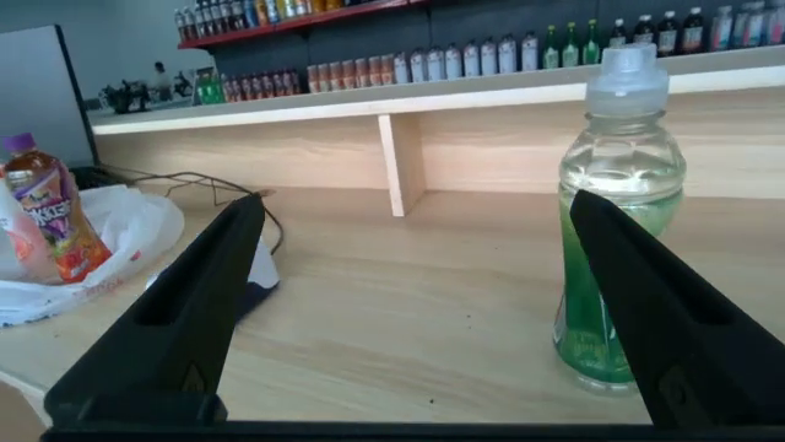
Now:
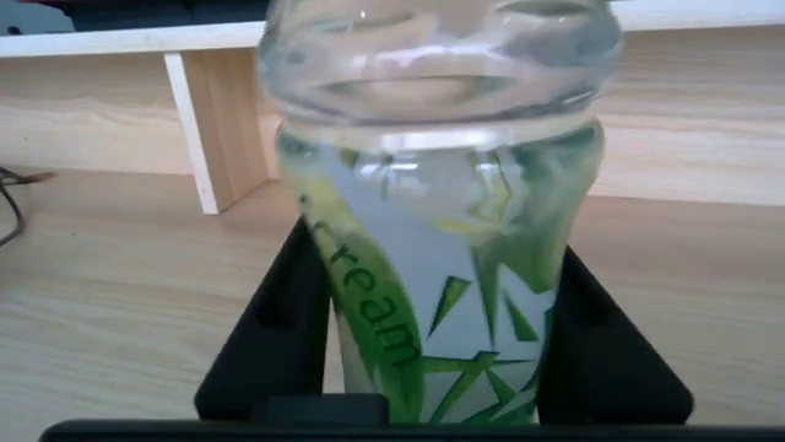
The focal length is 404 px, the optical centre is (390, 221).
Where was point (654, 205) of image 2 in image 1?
[742, 204]
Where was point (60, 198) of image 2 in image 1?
[288, 207]
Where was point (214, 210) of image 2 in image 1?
[401, 213]
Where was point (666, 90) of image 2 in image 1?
[750, 116]
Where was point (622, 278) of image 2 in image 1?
[709, 256]
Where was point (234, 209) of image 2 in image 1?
[413, 212]
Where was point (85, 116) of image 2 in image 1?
[294, 149]
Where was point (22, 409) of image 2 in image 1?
[358, 319]
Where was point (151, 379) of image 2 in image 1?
[418, 308]
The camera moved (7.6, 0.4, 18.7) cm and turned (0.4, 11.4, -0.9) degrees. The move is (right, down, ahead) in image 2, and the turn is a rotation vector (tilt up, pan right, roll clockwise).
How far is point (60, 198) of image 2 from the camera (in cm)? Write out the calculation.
Match in image 1: (288, 207)
Lens distortion: small
Corrected for the turn = (288, 207) rotated by (-0.4, -11.4, 0.9) degrees = (197, 207)
Disparity in x = 197 - 60 = 137 px
Pixels from centre = 197 - 390 = -193 px
Depth = (focal length * move right - pixels from centre * move ahead) / disparity = (404 * 7.6 - (-193) * 18.7) / 137 = (3070.4 - (-3609.1)) / 137 = 6679.5 / 137 = 48.8 cm
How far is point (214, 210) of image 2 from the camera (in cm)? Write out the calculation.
Match in image 1: (401, 213)
Lens distortion: small
Corrected for the turn = (401, 213) rotated by (-0.4, -11.4, 0.9) degrees = (320, 215)
Disparity in x = 320 - 214 = 106 px
Pixels from centre = 320 - 390 = -70 px
Depth = (focal length * move right - pixels from centre * move ahead) / disparity = (404 * 7.6 - (-70) * 18.7) / 106 = (3070.4 - (-1309)) / 106 = 4379.4 / 106 = 41.3 cm
